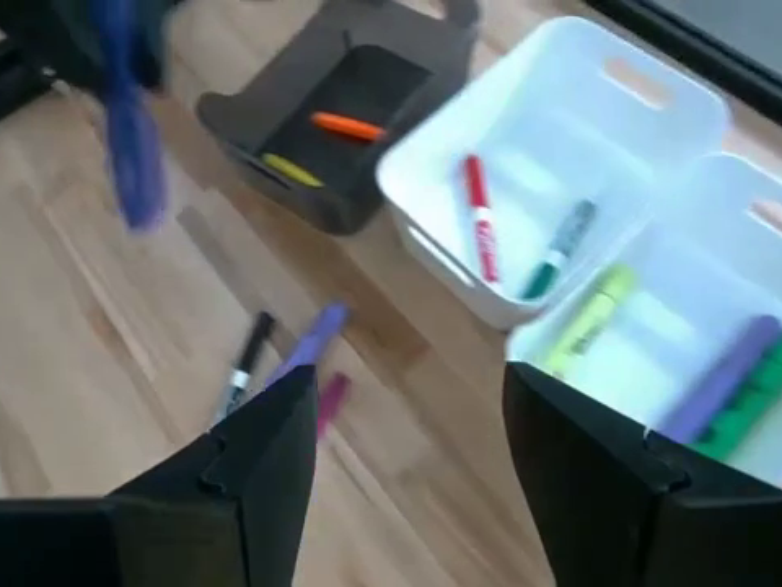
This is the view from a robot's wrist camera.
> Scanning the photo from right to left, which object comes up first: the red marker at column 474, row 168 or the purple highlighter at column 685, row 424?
the purple highlighter
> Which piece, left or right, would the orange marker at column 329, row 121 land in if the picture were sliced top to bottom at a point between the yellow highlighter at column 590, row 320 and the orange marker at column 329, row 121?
left
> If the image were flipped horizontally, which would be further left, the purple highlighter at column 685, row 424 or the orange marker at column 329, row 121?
the purple highlighter
